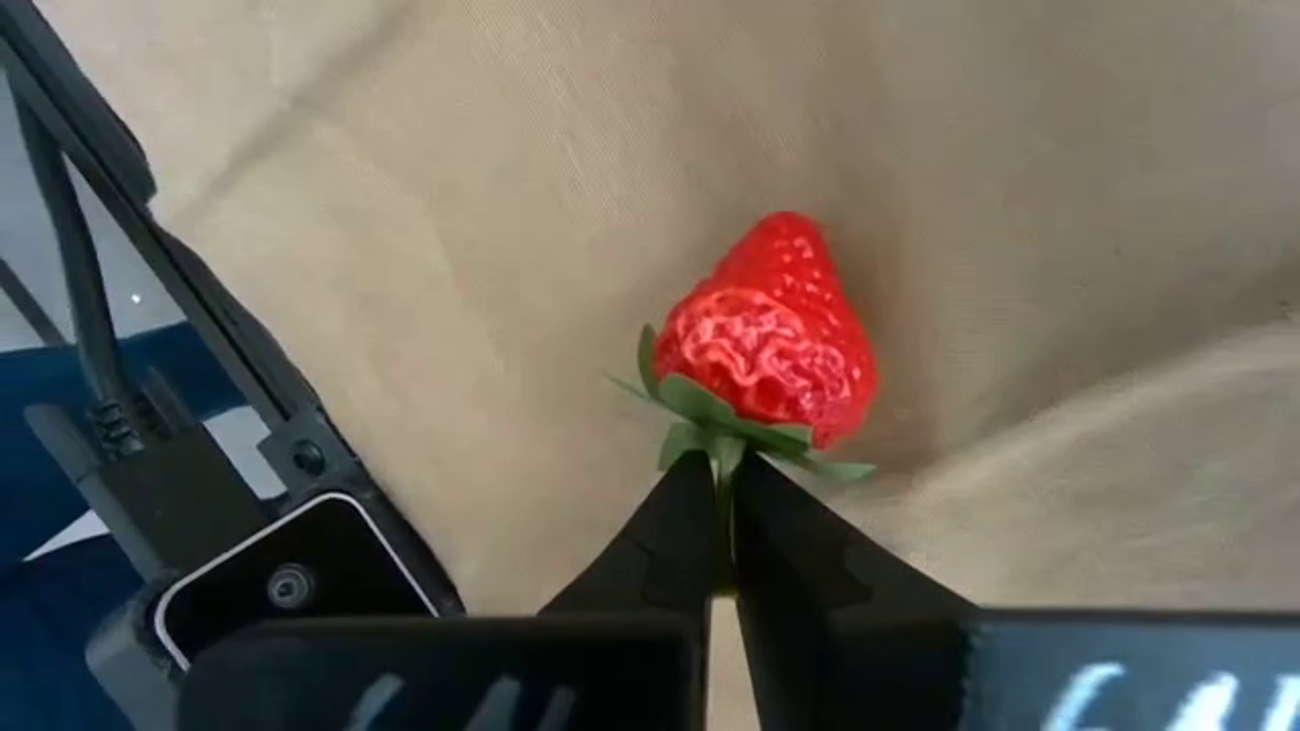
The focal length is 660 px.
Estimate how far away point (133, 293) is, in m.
0.147
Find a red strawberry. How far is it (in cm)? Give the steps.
Pixel: (764, 336)
Edge pixels: (699, 282), (874, 363)
Apparent size = sqrt((874 - 699)**2 + (363 - 282)**2) = 193 px
Real size ~ 3.1 cm
Distance = focal length * real size / apparent size = 660 * 3.1 / 193 = 10.6 cm
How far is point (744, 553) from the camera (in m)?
0.086
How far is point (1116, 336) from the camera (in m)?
0.102
